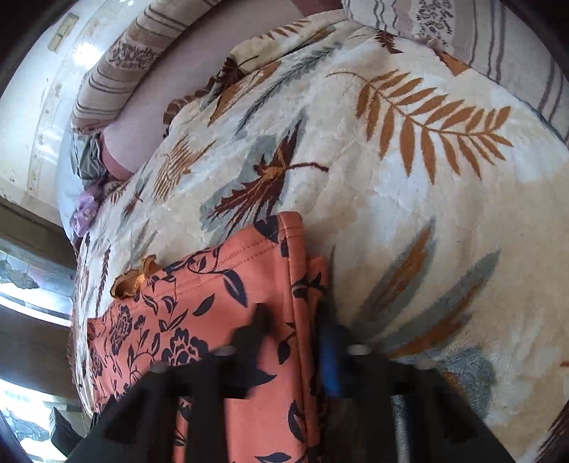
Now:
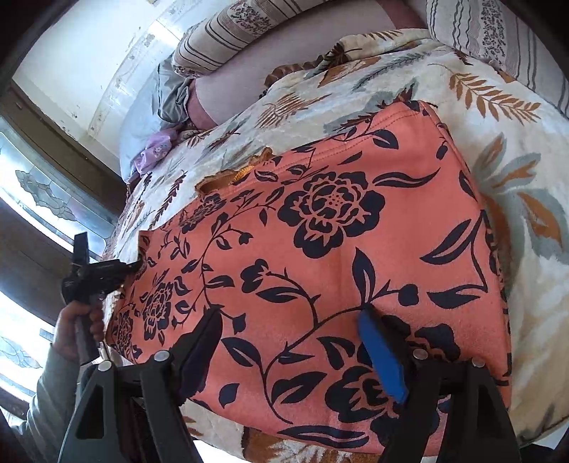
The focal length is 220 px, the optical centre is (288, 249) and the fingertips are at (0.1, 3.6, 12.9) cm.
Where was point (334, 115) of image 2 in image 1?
[211, 187]
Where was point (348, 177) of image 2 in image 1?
[196, 345]
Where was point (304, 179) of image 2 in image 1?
[170, 331]
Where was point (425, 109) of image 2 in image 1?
[287, 238]
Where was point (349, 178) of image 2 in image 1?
[197, 348]
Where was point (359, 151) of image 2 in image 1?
[212, 292]
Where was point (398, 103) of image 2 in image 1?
[248, 230]
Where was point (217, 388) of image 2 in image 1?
out of view
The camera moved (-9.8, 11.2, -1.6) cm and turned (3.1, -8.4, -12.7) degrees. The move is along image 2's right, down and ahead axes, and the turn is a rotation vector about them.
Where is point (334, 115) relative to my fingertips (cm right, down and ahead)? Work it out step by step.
Same point in image 1: (211, 187)
Lens distortion: too large to triangulate
Depth ≈ 25.1 cm
Right of the camera ≈ 6.3 cm
Down from the camera ≈ -18.0 cm
Offset = (right, down, depth) - fingertips = (6.3, -18.0, 25.1) - (0.1, 3.6, 12.9) = (6.2, -21.6, 12.2) cm
Is that point where the fingertips would close? no
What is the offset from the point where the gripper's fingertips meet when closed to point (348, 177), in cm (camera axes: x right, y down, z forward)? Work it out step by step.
Same point in image 1: (196, 345)
Lens distortion: too large to triangulate
Depth ≈ 14.7 cm
Right of the camera ≈ 4.3 cm
Down from the camera ≈ -5.2 cm
Offset = (right, down, depth) - fingertips = (4.3, -5.2, 14.7) - (0.1, 3.6, 12.9) = (4.2, -8.8, 1.8) cm
Is that point where the fingertips would close? no
